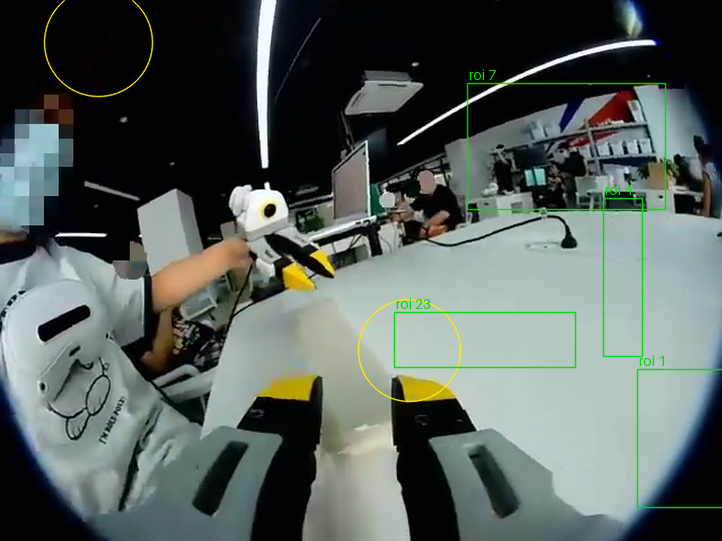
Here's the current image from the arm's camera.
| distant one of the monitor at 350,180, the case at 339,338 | The monitor. |
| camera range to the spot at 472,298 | 0.278 meters. |
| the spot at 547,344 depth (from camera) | 0.142 meters. |
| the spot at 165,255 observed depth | 3.362 meters. |
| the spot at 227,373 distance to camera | 0.240 meters. |
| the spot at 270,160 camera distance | 4.384 meters. |
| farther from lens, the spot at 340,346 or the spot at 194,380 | The spot at 194,380. |
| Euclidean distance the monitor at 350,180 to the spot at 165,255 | 4.397 meters. |
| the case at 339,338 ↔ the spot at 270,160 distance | 5.088 meters. |
